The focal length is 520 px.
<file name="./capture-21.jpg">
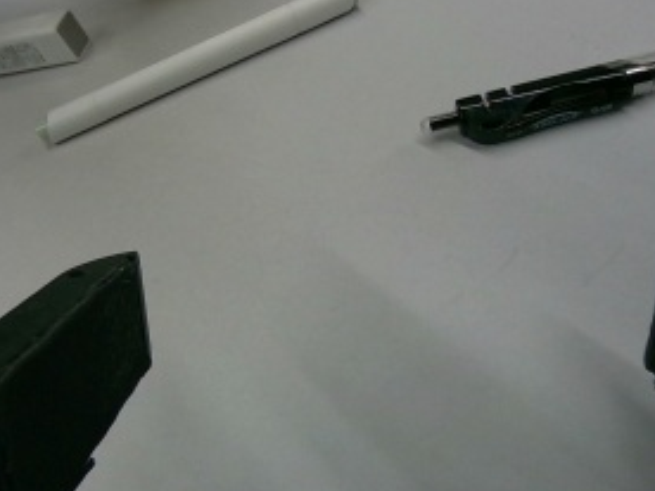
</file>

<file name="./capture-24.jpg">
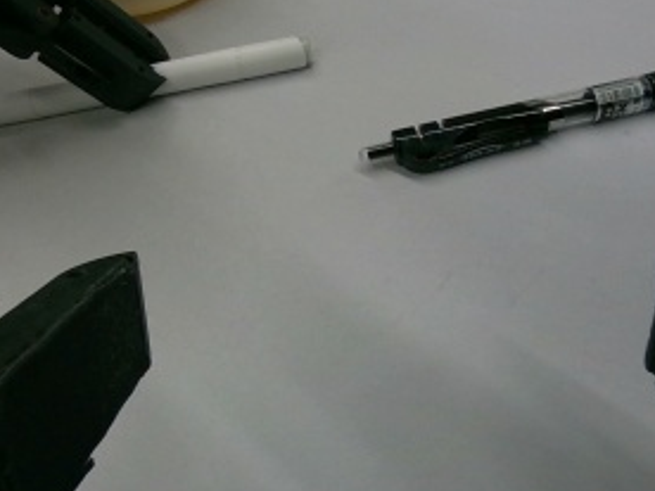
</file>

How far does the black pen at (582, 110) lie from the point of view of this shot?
Approx. 6.4 inches
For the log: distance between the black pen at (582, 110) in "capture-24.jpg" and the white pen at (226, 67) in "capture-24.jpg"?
Approx. 5.4 inches
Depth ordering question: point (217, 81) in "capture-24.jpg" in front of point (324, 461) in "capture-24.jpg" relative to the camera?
No
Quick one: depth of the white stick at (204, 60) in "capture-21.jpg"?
Approx. 8.4 inches
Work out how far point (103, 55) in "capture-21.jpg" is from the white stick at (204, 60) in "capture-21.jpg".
Approx. 3.1 inches
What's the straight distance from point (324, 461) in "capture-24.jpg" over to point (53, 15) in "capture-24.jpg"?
Approx. 6.8 inches
